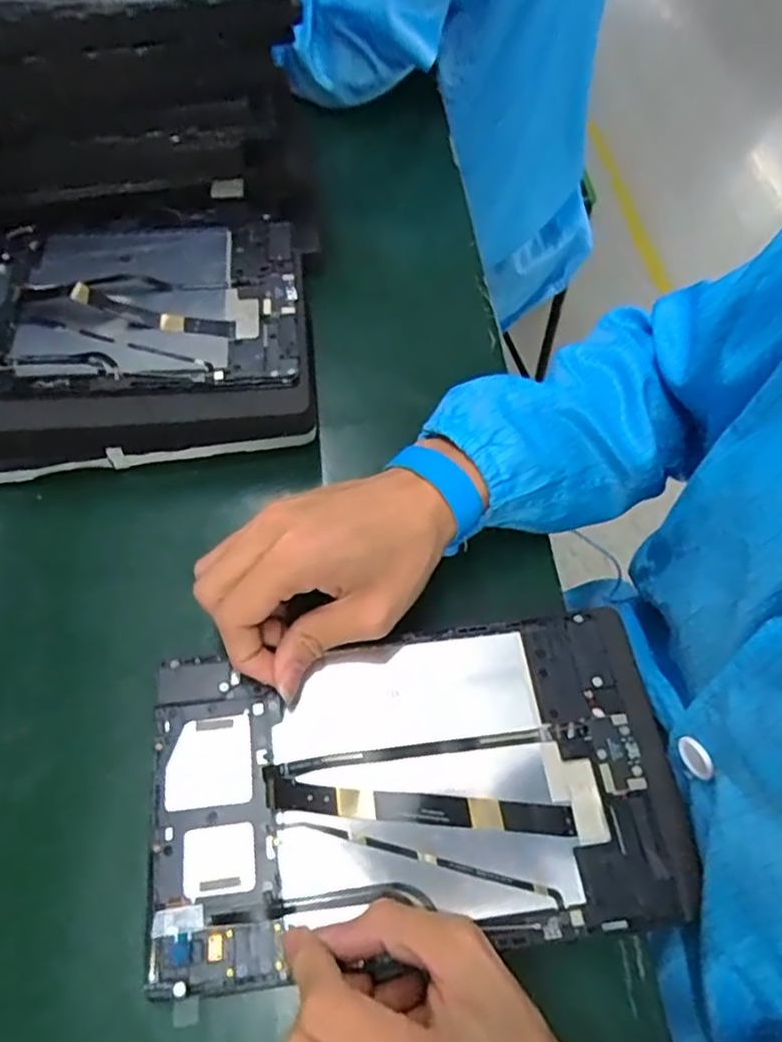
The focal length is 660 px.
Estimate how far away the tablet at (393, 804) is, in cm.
32.6
